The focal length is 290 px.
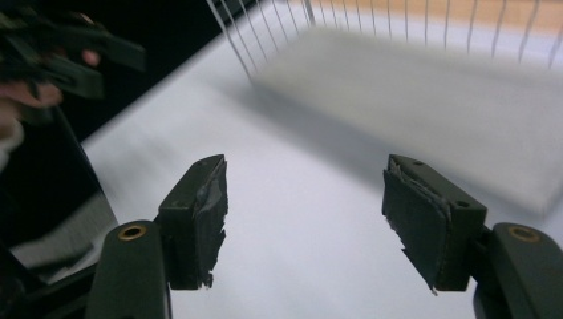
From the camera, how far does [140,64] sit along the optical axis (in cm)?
29.8

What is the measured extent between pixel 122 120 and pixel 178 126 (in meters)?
0.148

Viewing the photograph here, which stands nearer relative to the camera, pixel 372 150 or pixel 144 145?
pixel 372 150

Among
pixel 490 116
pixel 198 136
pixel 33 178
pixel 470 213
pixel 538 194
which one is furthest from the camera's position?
pixel 33 178

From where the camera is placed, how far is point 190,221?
0.067 metres

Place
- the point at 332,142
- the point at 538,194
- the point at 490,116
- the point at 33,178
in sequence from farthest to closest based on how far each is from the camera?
1. the point at 33,178
2. the point at 332,142
3. the point at 490,116
4. the point at 538,194

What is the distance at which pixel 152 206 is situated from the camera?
0.374 m

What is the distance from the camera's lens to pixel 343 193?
0.958ft

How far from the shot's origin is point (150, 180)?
1.332 feet

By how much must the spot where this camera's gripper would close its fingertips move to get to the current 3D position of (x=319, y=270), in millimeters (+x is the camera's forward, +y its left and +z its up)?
(143, -25, -92)

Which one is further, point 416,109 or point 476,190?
point 416,109

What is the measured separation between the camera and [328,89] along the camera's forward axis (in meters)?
0.375

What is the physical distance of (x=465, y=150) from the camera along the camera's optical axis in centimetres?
26.0

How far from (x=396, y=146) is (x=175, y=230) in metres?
0.272

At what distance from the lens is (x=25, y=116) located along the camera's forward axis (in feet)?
0.974

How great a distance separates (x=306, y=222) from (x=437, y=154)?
5.52 inches

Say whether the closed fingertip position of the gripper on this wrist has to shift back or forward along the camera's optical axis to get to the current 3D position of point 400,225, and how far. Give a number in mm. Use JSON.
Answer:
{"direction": "back", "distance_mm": 22}

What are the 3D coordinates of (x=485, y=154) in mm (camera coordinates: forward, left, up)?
(251, -179, 4)

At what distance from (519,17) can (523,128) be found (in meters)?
0.146

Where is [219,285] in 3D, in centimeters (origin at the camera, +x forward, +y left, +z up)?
(28.0, 5.9, -12.2)

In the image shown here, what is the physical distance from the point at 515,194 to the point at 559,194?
2.7 centimetres

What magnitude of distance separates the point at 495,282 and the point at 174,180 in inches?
14.93

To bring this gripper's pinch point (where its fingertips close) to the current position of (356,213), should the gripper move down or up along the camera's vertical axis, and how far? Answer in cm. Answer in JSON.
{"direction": "down", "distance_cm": 4.5}

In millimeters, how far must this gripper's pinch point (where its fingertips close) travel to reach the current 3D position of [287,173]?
219

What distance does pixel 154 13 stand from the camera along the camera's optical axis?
92.7cm

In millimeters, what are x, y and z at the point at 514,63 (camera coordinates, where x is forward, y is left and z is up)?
(294, -240, 99)

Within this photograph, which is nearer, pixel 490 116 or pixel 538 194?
pixel 538 194
